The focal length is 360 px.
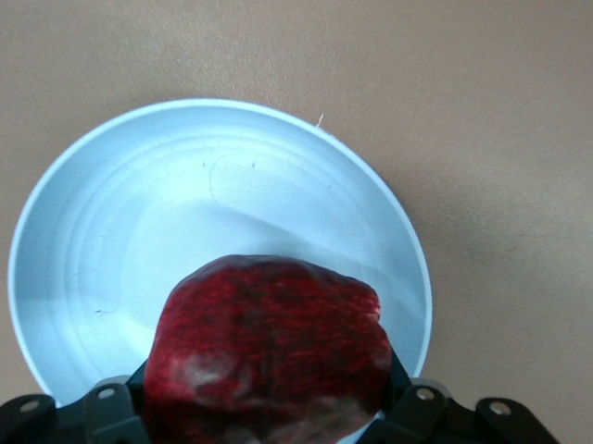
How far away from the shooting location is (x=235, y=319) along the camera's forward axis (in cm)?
11.3

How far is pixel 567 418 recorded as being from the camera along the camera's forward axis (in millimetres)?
203

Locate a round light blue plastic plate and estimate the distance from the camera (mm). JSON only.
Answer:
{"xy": [139, 213], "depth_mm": 174}

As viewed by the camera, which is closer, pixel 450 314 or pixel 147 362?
pixel 147 362

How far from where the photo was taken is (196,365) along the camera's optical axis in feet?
0.341

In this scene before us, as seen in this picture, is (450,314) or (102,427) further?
(450,314)

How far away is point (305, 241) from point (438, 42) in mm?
111

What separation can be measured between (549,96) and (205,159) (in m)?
0.163

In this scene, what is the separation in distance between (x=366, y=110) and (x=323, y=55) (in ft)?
0.105

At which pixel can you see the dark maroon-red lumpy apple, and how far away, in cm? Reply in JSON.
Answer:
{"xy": [270, 356], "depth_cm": 10.9}

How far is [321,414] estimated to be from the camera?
0.108m

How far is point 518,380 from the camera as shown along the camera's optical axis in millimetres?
199

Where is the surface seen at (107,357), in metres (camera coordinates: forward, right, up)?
(0.190, -0.103, -0.070)

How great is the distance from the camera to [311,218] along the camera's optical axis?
17.4 cm

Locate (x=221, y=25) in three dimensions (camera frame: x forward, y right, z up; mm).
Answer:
(164, -36, 92)

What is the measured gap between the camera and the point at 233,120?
0.510 ft

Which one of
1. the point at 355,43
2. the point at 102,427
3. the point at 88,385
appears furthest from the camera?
the point at 88,385

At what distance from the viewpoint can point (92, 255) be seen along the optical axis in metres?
0.177

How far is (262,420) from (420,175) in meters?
0.129
